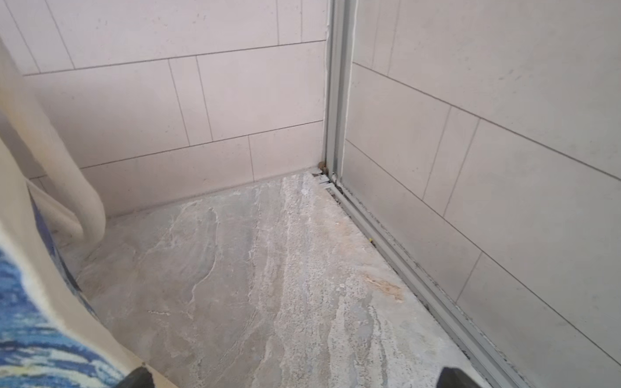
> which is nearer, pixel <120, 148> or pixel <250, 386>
pixel <250, 386>
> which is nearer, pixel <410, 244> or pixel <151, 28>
pixel <151, 28>
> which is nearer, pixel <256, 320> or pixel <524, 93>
pixel <524, 93>
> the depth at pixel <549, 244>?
0.272 metres
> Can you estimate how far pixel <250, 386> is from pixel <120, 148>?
0.361 metres
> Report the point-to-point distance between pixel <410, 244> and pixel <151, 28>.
0.449 metres
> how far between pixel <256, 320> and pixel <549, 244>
0.287 metres
